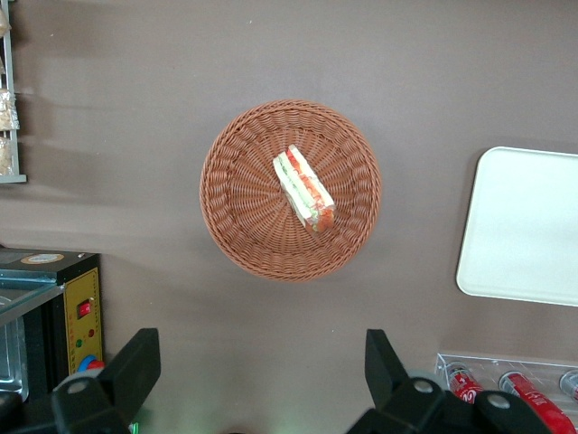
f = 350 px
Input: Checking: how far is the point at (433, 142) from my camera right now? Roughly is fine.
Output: Approx. 60 centimeters.
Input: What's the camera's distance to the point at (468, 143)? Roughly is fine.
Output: Approx. 60 centimeters.
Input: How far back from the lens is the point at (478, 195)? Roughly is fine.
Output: Approx. 61 centimeters.
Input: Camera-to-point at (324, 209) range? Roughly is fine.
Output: Approx. 50 centimeters.
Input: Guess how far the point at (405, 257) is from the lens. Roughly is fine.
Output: Approx. 63 centimeters.
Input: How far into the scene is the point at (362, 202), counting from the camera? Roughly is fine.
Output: Approx. 59 centimeters.
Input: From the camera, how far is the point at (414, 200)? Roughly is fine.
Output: Approx. 61 centimeters.
